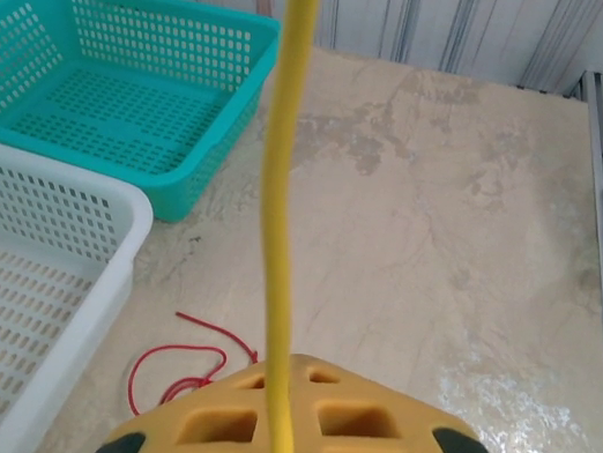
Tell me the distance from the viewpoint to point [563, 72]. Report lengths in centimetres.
63.5 centimetres.
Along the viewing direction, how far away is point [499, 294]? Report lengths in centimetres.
41.7 centimetres.
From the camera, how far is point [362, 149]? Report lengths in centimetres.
52.3 centimetres.
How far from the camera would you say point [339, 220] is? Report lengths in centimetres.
46.1 centimetres.
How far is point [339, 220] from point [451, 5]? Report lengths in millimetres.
371 millimetres.
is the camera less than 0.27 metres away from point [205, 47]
No.
